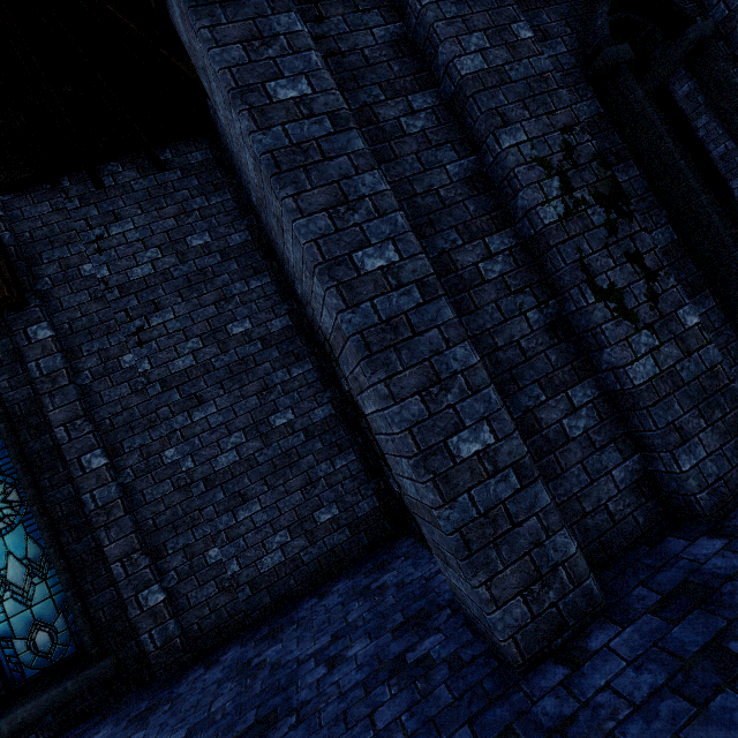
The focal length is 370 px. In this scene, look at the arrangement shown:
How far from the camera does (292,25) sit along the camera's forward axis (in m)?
2.93

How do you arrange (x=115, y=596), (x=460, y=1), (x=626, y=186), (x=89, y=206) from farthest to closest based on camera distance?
(x=89, y=206) → (x=115, y=596) → (x=626, y=186) → (x=460, y=1)

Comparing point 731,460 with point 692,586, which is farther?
point 731,460

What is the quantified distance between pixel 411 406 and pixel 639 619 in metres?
1.97

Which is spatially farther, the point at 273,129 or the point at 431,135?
the point at 431,135

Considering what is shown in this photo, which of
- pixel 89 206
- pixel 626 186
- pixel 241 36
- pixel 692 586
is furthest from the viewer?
pixel 89 206

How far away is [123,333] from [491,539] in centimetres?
550

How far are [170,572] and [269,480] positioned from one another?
1694mm

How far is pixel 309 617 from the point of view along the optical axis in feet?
14.6

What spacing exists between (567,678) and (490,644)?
58 cm

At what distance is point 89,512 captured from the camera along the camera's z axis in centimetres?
483

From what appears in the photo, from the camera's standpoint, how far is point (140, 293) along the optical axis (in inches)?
217

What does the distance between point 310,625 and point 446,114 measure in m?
5.55

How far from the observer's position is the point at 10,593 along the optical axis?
16.2 feet

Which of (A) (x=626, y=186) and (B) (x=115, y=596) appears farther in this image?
(B) (x=115, y=596)

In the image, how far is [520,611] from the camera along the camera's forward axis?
2.44 m

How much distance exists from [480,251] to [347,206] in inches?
48.9

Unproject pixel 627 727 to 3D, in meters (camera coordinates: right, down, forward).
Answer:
(1.28, 1.77, 1.82)

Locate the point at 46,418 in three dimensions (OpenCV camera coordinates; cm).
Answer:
(-451, 69, 517)

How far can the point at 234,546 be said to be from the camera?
514 centimetres

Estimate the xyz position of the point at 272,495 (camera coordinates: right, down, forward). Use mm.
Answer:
(-1394, 1829, 5344)

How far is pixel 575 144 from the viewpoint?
326 cm

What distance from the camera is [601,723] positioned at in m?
1.89
